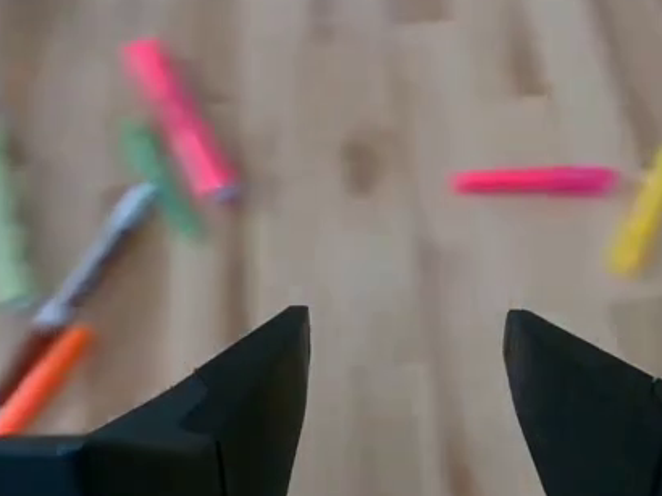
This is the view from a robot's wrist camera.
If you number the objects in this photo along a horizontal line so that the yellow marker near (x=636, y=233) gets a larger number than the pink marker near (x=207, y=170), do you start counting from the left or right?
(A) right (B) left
(B)
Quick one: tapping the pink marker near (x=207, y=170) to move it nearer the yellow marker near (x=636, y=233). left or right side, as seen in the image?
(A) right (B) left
(B)
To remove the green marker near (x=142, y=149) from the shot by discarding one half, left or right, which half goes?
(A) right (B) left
(B)
